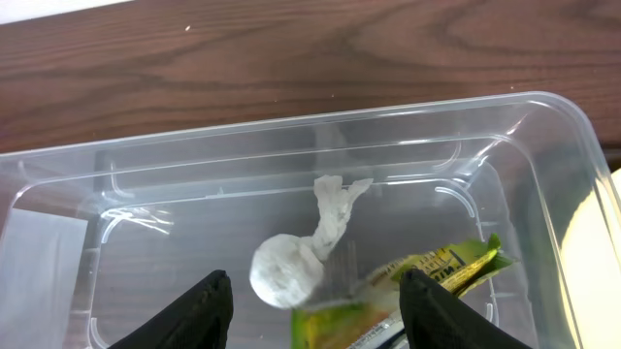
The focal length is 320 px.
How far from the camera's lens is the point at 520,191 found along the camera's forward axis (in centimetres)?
21.1

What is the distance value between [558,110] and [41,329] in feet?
1.07

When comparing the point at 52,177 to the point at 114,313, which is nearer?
the point at 52,177

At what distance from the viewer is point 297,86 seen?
271 millimetres

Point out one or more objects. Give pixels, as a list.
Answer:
- clear tub [543,111]
- green-and-orange wrapper [432,269]
- crumpled white tissue [286,271]

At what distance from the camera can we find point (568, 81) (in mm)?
237

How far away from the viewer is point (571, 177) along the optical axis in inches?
5.31

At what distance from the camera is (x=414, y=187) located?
8.96 inches

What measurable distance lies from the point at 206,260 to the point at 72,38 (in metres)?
0.29

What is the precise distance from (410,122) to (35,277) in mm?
260

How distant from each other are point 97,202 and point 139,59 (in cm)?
14.8

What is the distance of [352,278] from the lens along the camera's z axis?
8.49 inches

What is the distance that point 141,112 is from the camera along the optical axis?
28.8 centimetres

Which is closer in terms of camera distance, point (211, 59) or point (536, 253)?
point (536, 253)

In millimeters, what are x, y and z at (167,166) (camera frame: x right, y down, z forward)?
(-103, -6, 221)

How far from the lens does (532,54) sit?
24.8cm

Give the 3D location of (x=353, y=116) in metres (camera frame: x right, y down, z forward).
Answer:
(0.023, -0.033, 0.177)

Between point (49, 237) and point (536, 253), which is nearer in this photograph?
point (536, 253)
